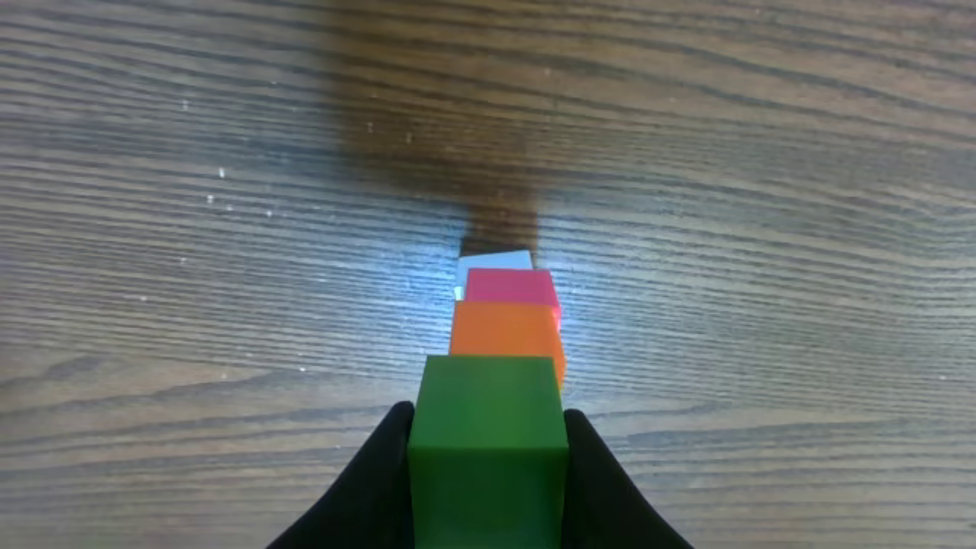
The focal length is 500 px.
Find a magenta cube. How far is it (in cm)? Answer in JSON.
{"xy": [496, 284], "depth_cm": 14.1}
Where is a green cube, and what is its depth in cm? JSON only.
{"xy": [490, 447], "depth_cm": 7.9}
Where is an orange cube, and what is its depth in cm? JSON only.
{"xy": [499, 328], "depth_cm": 11.9}
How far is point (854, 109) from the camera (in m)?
0.16
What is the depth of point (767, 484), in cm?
22.4
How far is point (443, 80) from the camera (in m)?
0.16
